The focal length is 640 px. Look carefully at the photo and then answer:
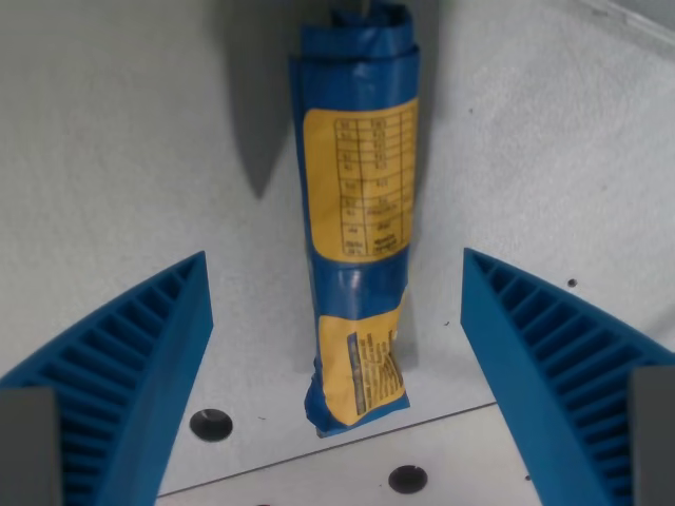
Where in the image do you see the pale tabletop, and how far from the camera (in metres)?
[105,137], 0.213 metres

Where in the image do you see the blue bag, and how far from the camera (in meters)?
(357, 211), 0.192 meters

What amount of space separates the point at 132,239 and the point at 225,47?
7.7cm

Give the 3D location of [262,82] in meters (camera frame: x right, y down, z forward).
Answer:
(-0.025, -0.057, 0.206)

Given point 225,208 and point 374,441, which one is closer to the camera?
point 225,208

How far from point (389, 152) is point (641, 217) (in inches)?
4.28

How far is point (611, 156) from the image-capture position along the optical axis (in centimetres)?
22.2

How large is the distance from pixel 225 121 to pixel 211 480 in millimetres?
168

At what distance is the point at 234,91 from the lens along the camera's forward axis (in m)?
0.207

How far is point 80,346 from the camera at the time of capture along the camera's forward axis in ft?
0.353

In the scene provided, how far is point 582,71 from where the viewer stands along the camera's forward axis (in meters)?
0.207

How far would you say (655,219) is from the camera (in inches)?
9.22

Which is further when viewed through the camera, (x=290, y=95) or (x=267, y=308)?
(x=267, y=308)

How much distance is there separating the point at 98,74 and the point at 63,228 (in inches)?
2.27

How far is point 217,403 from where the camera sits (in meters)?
0.269

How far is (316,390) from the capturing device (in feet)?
0.777

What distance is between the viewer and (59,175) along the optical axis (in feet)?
0.716

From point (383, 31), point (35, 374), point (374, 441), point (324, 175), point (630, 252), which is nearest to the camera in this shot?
point (35, 374)

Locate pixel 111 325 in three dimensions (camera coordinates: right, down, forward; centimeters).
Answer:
(-4.2, 1.2, 11.8)
